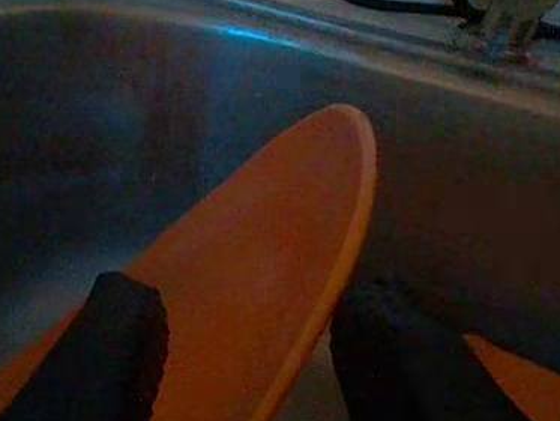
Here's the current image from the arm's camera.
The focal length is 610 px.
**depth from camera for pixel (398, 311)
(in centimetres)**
Roughly 8.7 centimetres

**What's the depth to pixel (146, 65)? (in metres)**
Roughly 0.294 metres

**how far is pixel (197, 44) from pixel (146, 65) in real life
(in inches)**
Roughly 1.1 inches

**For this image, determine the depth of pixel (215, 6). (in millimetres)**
Roughly 303 millimetres

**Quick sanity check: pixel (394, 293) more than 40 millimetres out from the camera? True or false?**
True

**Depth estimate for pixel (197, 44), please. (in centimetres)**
Roughly 29.5 centimetres

